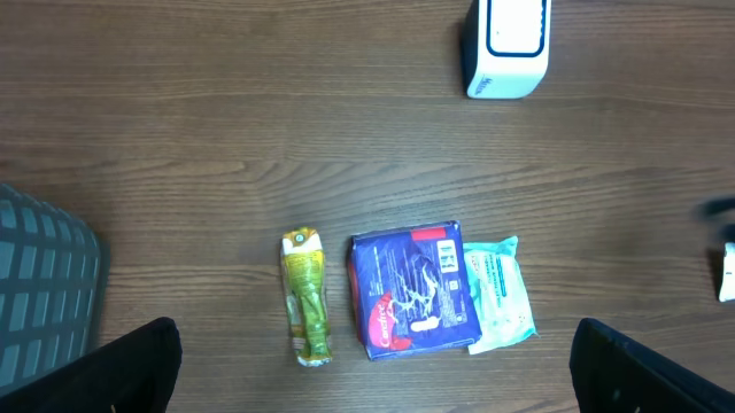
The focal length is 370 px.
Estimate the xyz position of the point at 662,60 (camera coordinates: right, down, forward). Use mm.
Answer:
(424, -214, 535)

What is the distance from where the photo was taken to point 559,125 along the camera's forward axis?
0.499 m

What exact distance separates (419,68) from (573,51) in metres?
0.227

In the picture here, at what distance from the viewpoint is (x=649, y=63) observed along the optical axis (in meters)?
0.532

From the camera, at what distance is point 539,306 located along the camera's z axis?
1.471 ft

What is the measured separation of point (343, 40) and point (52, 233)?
1.254ft

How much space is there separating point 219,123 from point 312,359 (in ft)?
0.972

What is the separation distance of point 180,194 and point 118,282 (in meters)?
0.116

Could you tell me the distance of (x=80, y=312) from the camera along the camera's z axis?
359 millimetres

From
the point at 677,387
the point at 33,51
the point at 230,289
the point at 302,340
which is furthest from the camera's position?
the point at 33,51

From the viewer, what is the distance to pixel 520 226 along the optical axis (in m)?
0.466

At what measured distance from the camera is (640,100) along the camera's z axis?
519mm

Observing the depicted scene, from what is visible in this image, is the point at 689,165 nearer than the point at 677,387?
No

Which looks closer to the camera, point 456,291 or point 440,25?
point 456,291

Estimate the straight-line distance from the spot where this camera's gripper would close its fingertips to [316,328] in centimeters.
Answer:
28.5

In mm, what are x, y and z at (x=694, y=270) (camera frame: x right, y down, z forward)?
(420, 81, 478)

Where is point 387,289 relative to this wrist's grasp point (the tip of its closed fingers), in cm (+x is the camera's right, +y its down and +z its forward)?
(1.9, 4.9, 28.2)

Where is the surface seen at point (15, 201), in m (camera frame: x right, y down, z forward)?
(-0.266, -0.005, 0.277)

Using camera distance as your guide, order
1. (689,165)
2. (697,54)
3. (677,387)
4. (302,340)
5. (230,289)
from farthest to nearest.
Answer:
(697,54)
(689,165)
(230,289)
(302,340)
(677,387)

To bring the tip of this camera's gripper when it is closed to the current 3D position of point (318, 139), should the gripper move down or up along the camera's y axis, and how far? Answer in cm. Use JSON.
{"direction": "up", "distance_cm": 11.8}

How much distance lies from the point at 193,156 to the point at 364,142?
20.6 centimetres

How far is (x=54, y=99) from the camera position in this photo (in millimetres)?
440

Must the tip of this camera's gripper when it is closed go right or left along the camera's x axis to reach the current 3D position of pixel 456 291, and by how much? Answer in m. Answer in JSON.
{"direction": "right", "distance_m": 0.091}

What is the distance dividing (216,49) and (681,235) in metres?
0.651

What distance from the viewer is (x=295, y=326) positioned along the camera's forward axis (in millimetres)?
391

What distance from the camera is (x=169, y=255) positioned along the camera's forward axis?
0.418 metres

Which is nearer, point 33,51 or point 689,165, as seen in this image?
point 33,51
